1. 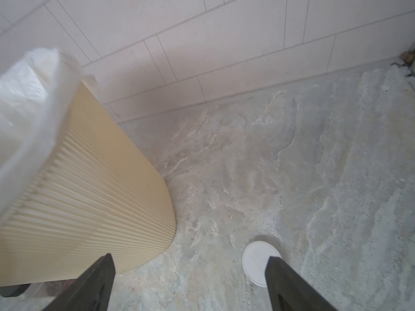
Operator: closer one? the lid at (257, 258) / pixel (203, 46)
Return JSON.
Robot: {"result": "lid at (257, 258)"}
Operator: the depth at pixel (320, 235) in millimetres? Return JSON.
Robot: {"result_mm": 298}
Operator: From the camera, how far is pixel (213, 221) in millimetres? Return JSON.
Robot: {"result_mm": 355}
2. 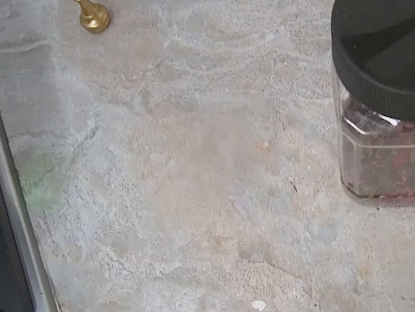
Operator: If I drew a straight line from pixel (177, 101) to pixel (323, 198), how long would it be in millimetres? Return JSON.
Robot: {"result_mm": 149}
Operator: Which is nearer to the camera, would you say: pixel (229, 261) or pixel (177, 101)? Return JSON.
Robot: {"result": "pixel (229, 261)"}
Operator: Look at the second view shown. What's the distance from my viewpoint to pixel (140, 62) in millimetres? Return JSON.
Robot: {"result_mm": 402}
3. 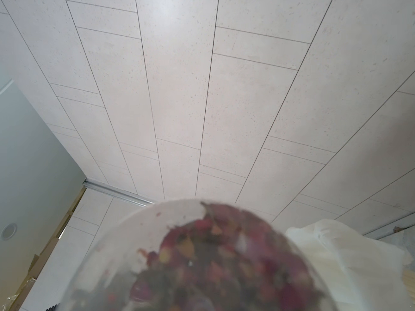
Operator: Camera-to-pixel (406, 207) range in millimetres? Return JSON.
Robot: {"result_mm": 486}
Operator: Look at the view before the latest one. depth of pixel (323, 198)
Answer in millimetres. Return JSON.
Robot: {"result_mm": 287}
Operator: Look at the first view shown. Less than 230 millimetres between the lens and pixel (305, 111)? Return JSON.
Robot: {"result": false}
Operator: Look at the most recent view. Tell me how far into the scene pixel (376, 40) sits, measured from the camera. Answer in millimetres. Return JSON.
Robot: {"result_mm": 274}
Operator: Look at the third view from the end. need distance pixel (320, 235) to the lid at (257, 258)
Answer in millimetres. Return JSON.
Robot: {"result_mm": 107}
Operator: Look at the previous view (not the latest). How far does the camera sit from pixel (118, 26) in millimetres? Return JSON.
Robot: {"result_mm": 431}
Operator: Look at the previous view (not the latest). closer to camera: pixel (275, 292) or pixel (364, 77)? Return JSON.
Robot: {"result": "pixel (364, 77)"}
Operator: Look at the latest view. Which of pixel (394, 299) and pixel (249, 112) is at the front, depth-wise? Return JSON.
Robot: {"result": "pixel (394, 299)"}
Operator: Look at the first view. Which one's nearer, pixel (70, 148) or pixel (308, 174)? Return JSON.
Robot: {"result": "pixel (70, 148)"}
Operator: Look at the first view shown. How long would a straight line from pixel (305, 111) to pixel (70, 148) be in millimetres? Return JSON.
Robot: {"result_mm": 451}
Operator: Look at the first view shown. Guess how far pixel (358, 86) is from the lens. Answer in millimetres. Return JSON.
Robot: {"result_mm": 423}
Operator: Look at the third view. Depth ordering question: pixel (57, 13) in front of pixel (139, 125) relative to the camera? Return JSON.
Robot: {"result": true}
